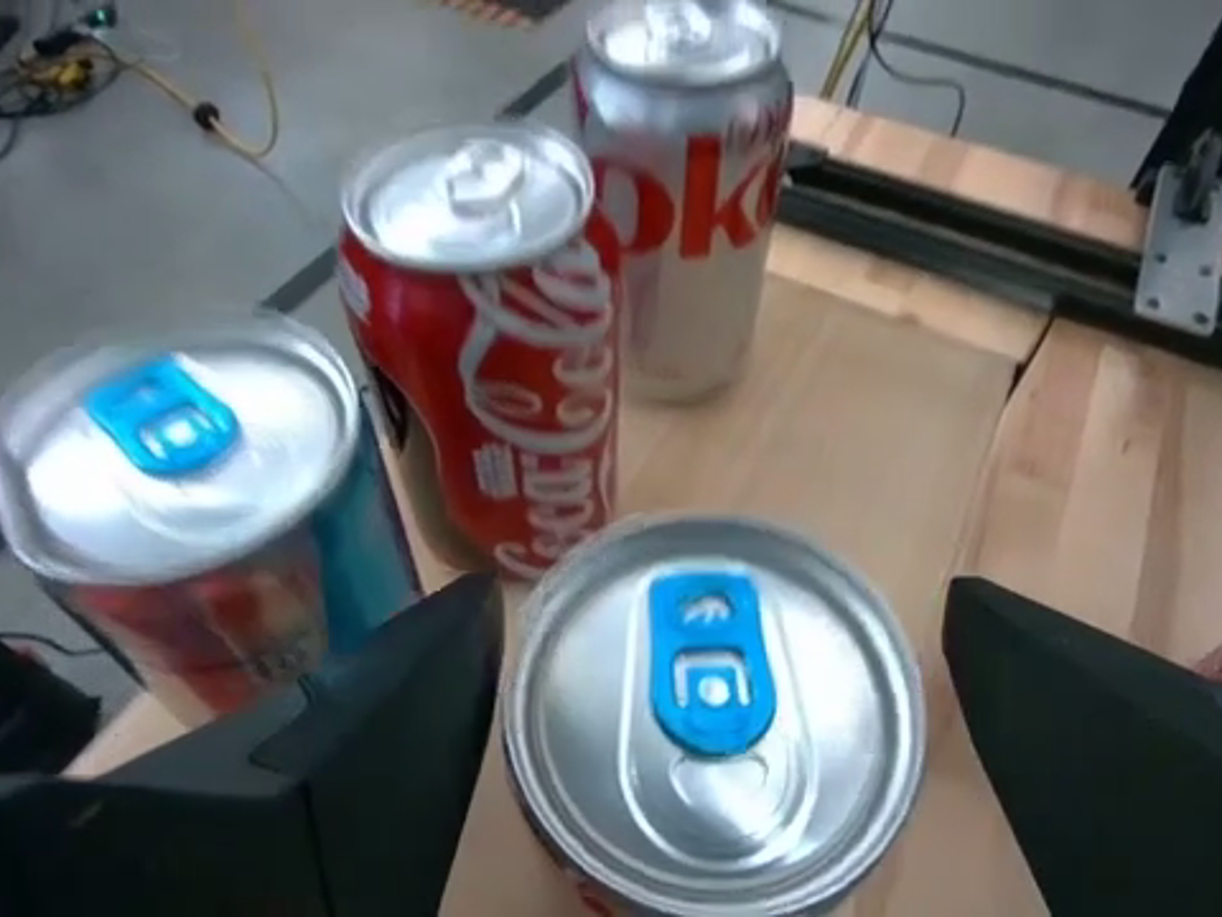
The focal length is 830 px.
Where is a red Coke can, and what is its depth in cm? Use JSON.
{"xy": [477, 268], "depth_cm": 16.5}
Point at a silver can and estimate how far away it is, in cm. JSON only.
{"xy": [681, 72], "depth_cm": 21.6}
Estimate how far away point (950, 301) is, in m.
0.576
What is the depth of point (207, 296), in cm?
179.5
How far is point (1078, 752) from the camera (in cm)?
7.8
